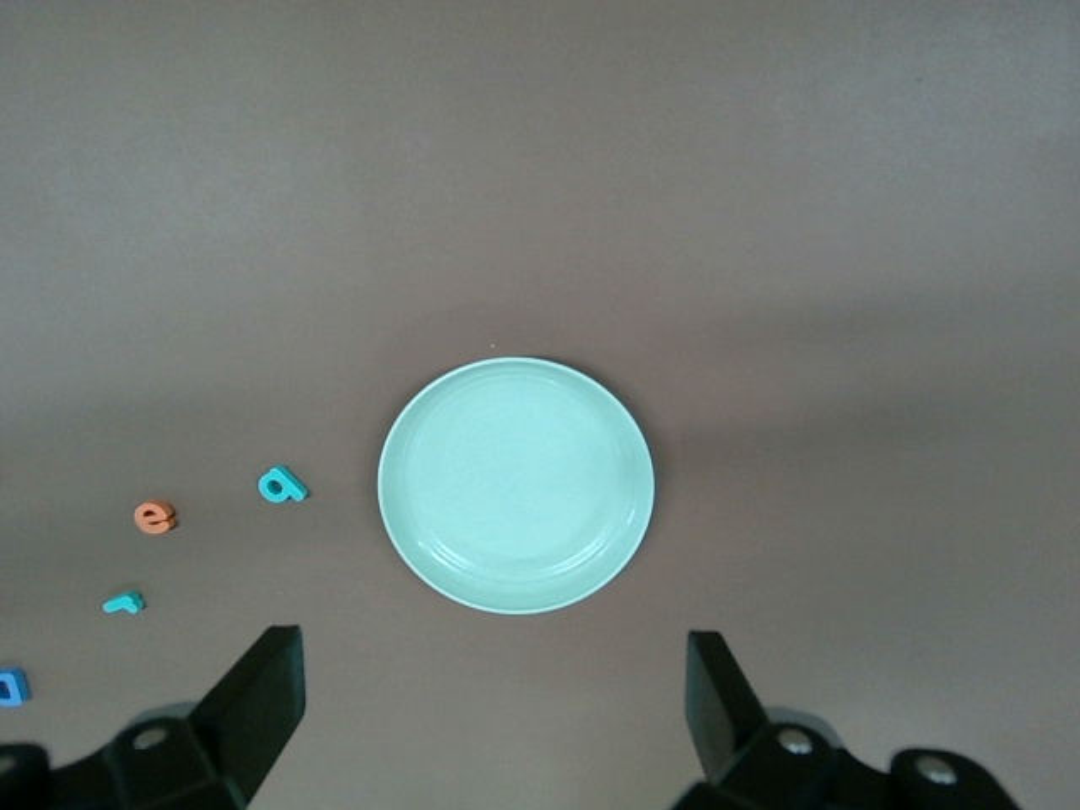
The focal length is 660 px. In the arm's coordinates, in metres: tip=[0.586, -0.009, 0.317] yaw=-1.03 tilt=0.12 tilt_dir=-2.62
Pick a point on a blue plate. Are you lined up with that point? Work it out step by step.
Blue plate: at (515, 468)
Where the gripper would land: (525, 387)
Gap right in the picture ≈ -0.009 m
Gap up in the picture ≈ -0.061 m
Picture right, in the arm's axes = (cos(yaw), sin(yaw)) = (cos(-1.03), sin(-1.03)) = (0.515, -0.857)
Picture up, in the arm's axes = (-sin(yaw), cos(yaw)) = (0.857, 0.515)
Move = gap right × picture right + gap up × picture up = -0.009 × (0.515, -0.857) + (-0.061) × (0.857, 0.515) = (-0.057, -0.024) m
Target = tip + move = (0.586, -0.009) + (-0.057, -0.024) = (0.529, -0.033) m
Length of the move = √((-0.057)² + (-0.024)²) = 0.062 m
Lined up (within 0.02 m)? 0.062 ≥ 0.02, so no
